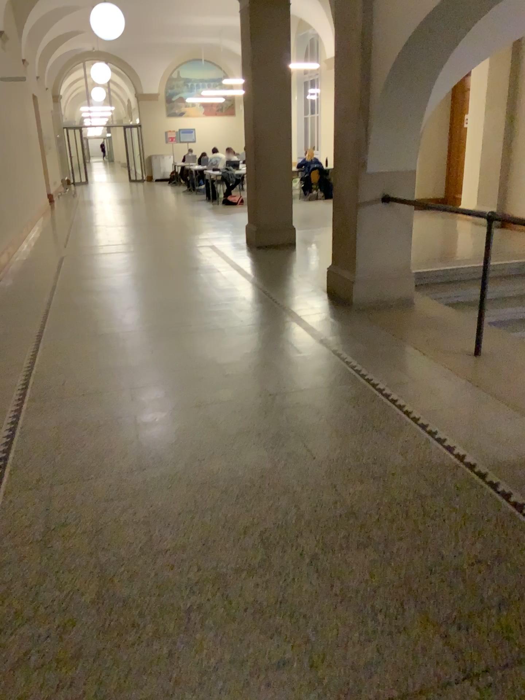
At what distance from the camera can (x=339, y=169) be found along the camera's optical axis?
16.1 feet

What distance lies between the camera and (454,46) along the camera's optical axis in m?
4.17

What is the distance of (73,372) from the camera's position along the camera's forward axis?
386 centimetres

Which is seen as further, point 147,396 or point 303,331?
point 303,331

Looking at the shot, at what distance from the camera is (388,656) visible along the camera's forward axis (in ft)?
5.54

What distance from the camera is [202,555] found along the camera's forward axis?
6.97 feet

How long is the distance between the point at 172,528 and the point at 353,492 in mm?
771

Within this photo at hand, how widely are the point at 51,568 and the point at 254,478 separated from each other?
0.91m

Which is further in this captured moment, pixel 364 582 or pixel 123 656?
pixel 364 582

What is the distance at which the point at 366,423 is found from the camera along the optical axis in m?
3.05

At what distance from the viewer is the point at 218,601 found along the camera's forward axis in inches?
75.0

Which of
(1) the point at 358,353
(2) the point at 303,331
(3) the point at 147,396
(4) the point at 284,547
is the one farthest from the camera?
(2) the point at 303,331

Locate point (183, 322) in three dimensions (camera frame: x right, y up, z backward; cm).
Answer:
(-64, 16, -475)

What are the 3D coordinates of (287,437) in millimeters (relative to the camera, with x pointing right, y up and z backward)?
(131, -485, -2949)

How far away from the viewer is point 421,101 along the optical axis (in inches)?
177

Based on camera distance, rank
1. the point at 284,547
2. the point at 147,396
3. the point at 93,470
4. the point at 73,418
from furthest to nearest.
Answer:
the point at 147,396 → the point at 73,418 → the point at 93,470 → the point at 284,547

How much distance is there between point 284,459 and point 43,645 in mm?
1306

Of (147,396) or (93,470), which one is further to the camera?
(147,396)

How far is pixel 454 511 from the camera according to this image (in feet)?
7.62

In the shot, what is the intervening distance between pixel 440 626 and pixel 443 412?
4.90 feet

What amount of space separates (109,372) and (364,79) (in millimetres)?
3018

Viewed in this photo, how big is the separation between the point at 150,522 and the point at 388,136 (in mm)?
3711

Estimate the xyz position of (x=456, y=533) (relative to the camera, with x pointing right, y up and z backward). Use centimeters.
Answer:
(74, -72, -219)
